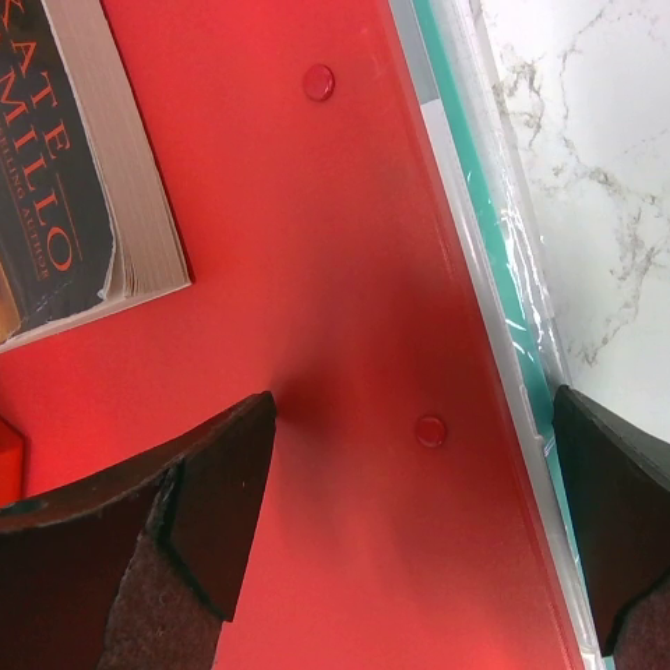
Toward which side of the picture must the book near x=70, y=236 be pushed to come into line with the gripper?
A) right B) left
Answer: A)
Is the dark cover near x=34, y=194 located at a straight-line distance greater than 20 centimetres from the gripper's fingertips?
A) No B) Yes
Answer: A)
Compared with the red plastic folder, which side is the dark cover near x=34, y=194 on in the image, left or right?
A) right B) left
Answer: B)
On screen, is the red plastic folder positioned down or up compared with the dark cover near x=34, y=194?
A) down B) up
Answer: A)
